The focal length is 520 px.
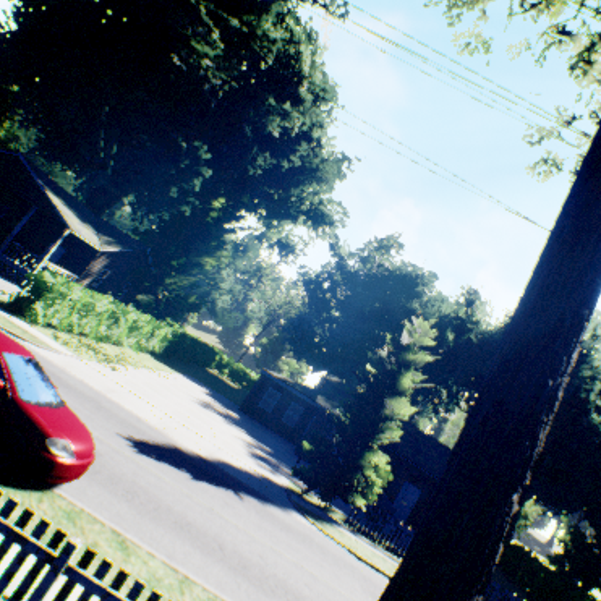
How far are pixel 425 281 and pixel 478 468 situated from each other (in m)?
56.7

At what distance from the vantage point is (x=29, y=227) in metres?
38.8

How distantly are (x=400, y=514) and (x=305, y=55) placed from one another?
36.9m

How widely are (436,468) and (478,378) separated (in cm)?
1153

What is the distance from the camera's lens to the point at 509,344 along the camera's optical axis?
149 inches

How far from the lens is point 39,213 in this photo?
38980 mm

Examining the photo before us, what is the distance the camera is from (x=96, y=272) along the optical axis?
39662 mm

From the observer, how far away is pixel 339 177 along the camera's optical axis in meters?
52.9

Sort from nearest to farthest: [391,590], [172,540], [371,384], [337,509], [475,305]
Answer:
[391,590]
[172,540]
[371,384]
[337,509]
[475,305]

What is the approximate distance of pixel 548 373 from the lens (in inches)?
140

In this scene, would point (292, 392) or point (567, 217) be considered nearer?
point (567, 217)

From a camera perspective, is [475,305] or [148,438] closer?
[148,438]

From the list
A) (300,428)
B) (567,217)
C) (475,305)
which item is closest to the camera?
(567,217)

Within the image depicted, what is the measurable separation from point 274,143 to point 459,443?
46.9m

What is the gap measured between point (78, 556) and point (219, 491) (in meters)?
7.91

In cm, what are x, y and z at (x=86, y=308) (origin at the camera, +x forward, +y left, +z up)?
(2684, 1033, -34)

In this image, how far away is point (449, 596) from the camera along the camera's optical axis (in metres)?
3.26

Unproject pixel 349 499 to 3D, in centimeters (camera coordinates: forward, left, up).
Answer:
(2046, -199, -776)

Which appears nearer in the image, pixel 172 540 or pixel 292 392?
pixel 172 540

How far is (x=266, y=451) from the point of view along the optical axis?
28092 mm

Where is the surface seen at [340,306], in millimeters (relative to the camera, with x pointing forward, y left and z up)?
(62207, -5092, -706)

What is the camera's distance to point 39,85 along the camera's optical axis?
1725 inches

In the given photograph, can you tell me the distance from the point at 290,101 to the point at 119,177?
16.7m
